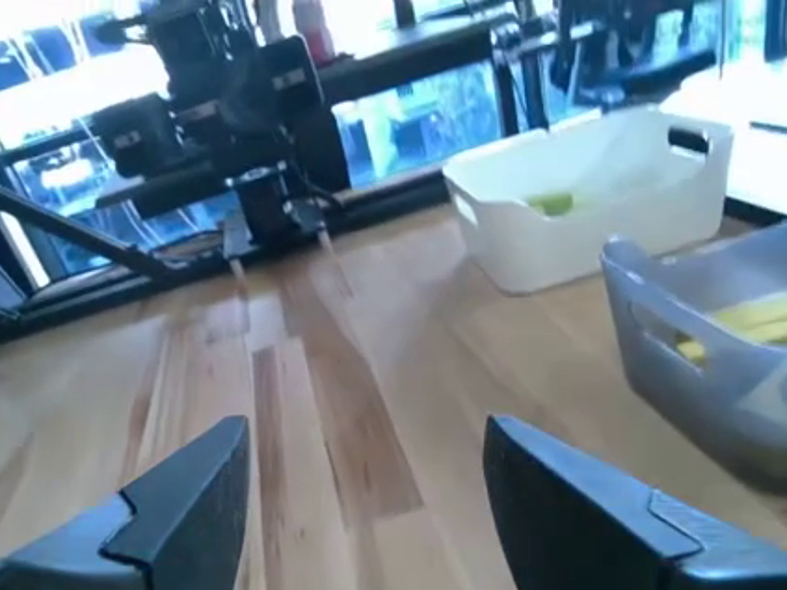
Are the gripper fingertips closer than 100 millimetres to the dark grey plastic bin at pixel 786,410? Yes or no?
no
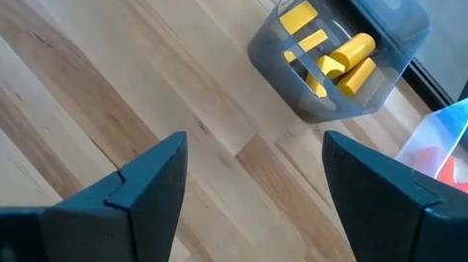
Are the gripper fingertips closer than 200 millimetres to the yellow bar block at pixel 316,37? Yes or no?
no
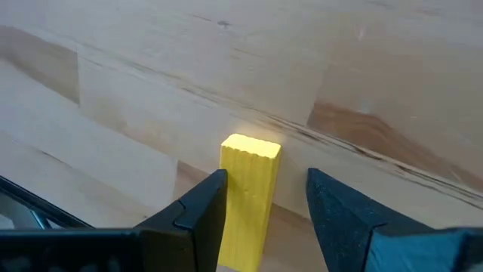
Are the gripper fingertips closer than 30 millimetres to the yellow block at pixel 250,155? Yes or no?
yes
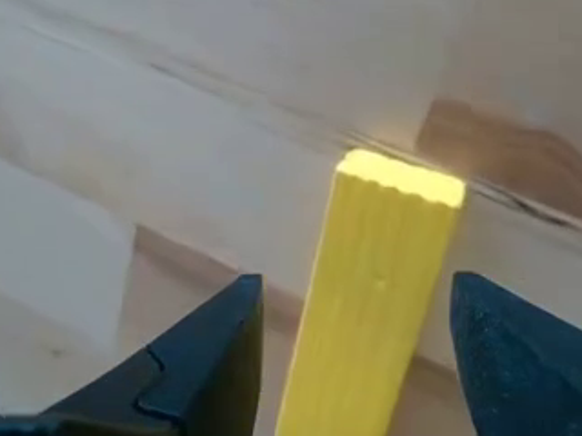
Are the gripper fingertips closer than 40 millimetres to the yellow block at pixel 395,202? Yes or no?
yes
